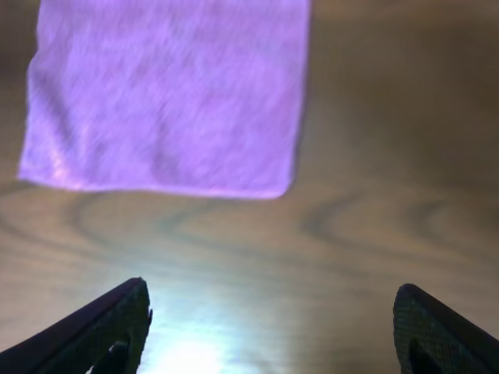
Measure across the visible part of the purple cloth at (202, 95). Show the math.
Real size ≈ 28.5 cm
Opposite edges: (29, 87), (303, 100)
Apparent size = √((303 − 29)² + (100 − 87)²) = 274 px
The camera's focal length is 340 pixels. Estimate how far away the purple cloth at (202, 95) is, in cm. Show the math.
Depth = focal length × real size / apparent size = 340 × 28.5 / 274 = 35.4 cm
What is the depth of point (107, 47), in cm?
34.7
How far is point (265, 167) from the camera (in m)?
0.317
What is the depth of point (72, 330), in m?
0.063
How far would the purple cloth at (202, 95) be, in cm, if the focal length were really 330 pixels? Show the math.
Depth = focal length × real size / apparent size = 330 × 28.5 / 274 = 34.3 cm
